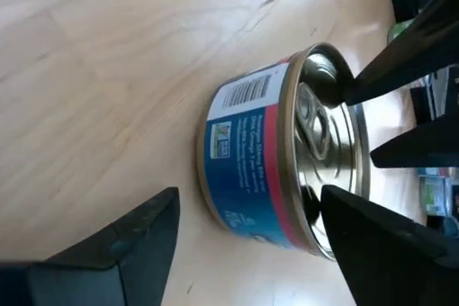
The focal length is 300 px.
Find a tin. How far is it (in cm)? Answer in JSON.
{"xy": [283, 141], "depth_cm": 9.5}
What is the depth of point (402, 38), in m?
0.132
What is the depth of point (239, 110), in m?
0.112
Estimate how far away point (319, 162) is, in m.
0.122
